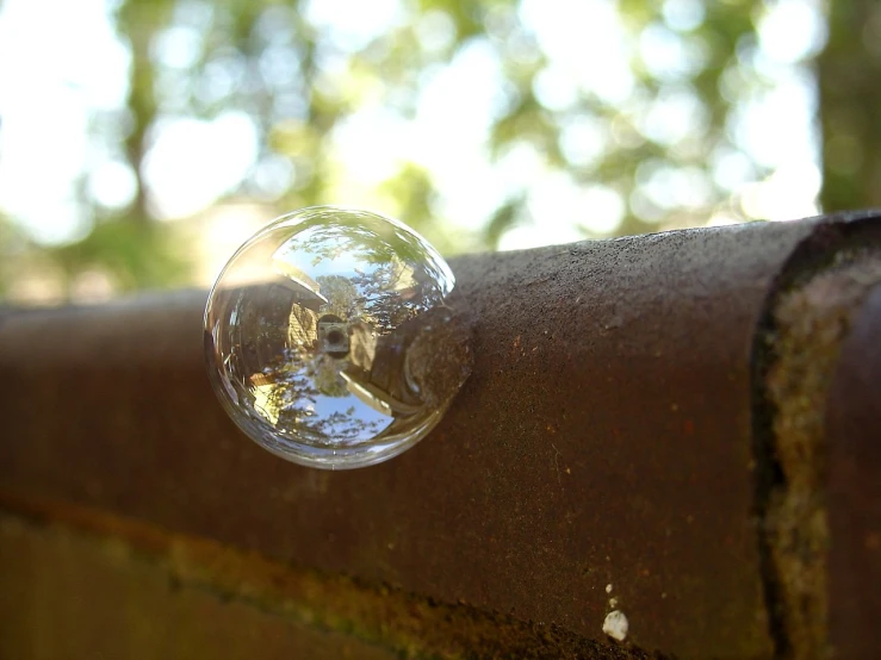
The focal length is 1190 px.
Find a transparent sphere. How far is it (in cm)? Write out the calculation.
Position in the image: (336, 337)
Opposite edges: (234, 254), (436, 421)
Size in pixels = sqrt((436 - 234)^2 + (421 - 254)^2) = 262 px
True size: about 3.7 cm
Distance from the camera = focal length * true size / size in pixels = 1190 * 3.7 / 262 = 16.8 cm
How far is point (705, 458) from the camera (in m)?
0.140
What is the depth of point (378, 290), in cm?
16.8
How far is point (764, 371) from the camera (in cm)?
13.7
